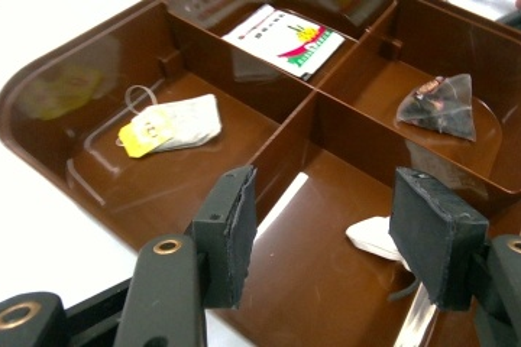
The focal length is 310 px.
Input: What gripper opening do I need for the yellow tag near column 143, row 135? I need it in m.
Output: 0.033m, roughly.
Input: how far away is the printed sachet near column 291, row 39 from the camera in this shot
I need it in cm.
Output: 26.7cm, roughly.
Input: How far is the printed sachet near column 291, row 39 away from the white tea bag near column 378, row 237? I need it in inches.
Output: Looks like 7.2in.
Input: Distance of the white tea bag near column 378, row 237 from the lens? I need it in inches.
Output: Somewhere near 7.0in.
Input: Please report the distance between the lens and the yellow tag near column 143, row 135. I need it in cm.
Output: Looks like 20.6cm.
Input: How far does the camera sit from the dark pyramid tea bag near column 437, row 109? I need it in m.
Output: 0.224m.
